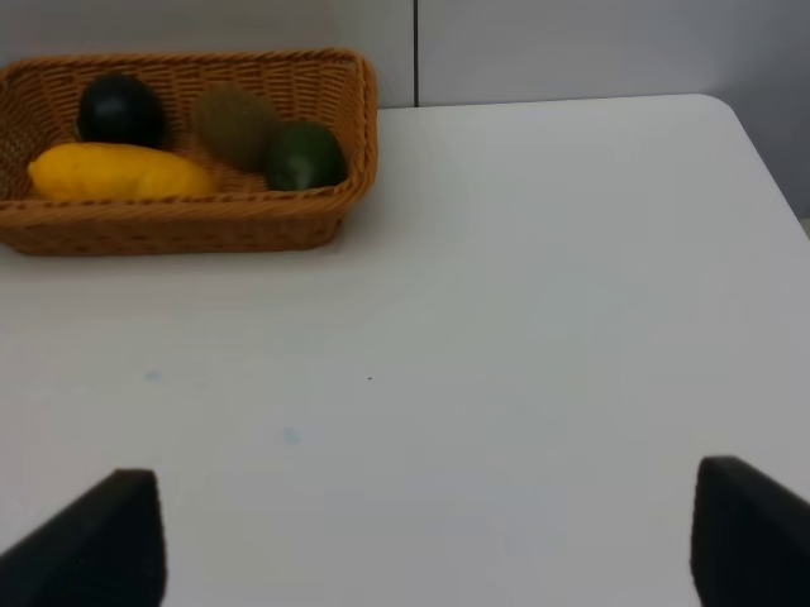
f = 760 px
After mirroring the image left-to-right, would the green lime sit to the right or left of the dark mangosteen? Left
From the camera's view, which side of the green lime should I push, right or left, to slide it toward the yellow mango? Right
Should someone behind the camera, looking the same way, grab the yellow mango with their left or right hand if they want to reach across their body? Right
